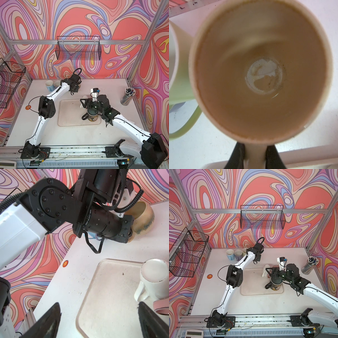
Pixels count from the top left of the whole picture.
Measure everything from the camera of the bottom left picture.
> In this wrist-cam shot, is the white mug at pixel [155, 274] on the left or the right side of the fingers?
Right.
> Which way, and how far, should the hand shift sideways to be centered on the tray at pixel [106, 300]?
1.4 inches to the right.
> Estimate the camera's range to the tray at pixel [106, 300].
Around 13.1 inches.
